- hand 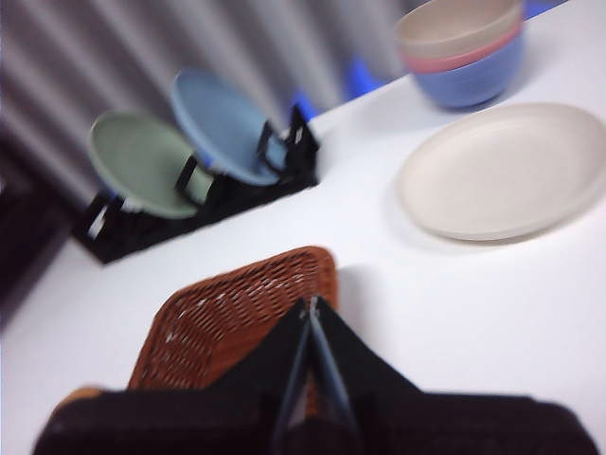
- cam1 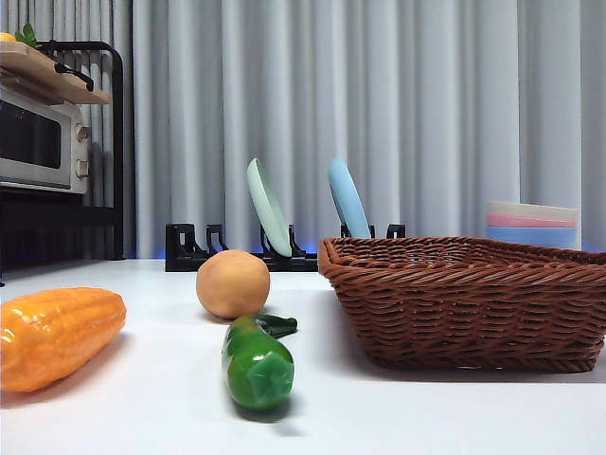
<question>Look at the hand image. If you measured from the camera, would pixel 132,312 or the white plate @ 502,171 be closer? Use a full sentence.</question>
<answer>Between pixel 132,312 and the white plate @ 502,171, the one that comes first in depth is the white plate @ 502,171.</answer>
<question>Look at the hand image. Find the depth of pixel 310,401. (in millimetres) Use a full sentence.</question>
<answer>Pixel 310,401 appears at a camera distance of 275 mm.</answer>
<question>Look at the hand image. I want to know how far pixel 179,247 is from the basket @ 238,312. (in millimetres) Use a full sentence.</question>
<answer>As the crow flies, pixel 179,247 to the basket @ 238,312 is 260 mm.</answer>
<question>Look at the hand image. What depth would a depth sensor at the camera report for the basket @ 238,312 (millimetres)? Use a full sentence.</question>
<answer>The distance from the camera to the basket @ 238,312 is 434 mm.</answer>
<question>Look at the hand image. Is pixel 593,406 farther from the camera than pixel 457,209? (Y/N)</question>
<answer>N.</answer>
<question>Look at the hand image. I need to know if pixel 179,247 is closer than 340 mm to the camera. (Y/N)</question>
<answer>N.</answer>
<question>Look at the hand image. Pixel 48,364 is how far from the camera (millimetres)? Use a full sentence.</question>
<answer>Relative to the camera, pixel 48,364 sits at a depth of 579 mm.</answer>
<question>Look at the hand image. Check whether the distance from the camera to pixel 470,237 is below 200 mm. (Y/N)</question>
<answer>N.</answer>
